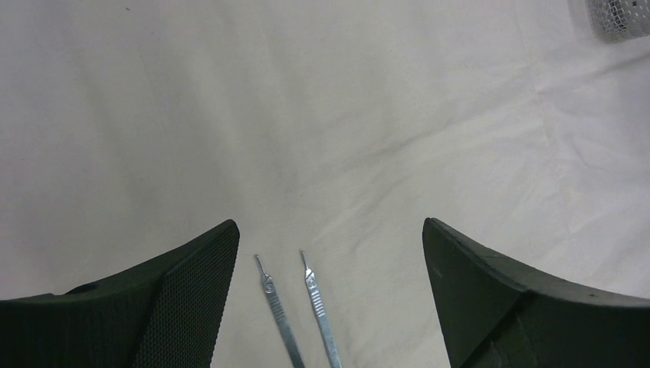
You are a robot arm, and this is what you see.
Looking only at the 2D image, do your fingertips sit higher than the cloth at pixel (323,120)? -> No.
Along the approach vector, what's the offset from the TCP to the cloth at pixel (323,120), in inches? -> Around 5.5 in to go.
